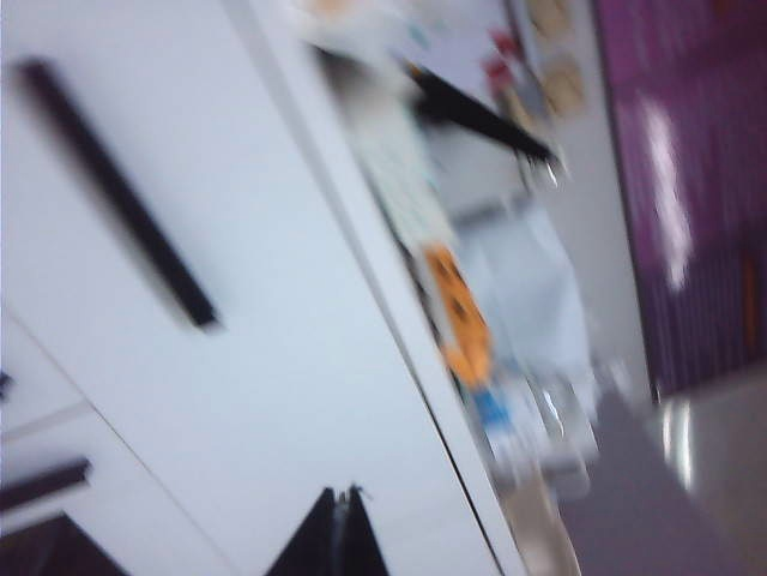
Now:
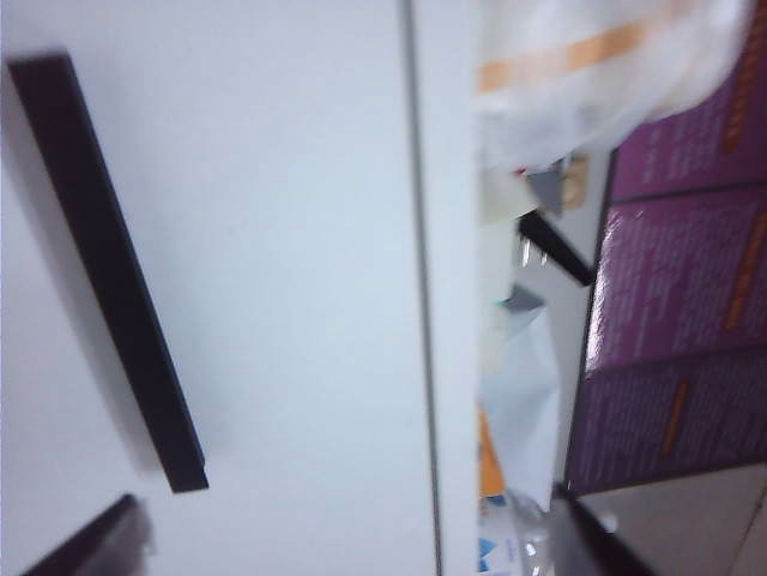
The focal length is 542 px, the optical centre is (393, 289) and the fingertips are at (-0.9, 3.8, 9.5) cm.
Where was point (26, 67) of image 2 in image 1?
[30, 69]
